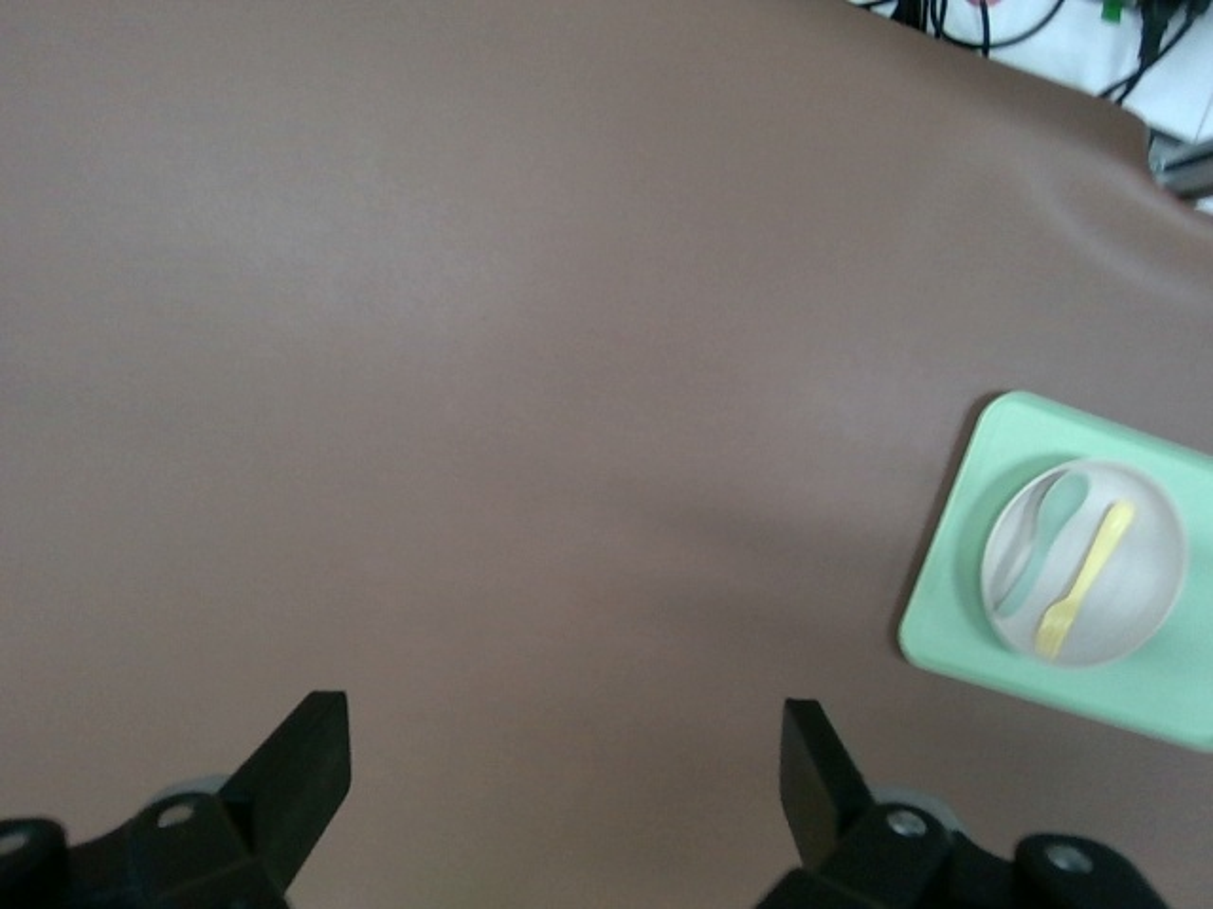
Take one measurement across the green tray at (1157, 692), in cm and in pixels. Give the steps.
Physical size ≈ 27.2 cm
Opposite edges: (1050, 705), (1133, 430)
Apparent size = sqrt((1133 - 1050)^2 + (705 - 430)^2) = 287 px
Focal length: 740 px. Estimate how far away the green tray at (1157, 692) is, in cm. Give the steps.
Distance from the camera = focal length * physical size / apparent size = 740 * 27.2 / 287 = 70.1 cm
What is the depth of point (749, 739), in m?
0.677
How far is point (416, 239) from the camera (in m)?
0.600
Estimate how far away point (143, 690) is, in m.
0.618
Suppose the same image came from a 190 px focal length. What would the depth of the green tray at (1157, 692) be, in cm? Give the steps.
Distance from the camera = focal length * physical size / apparent size = 190 * 27.2 / 287 = 18.0 cm
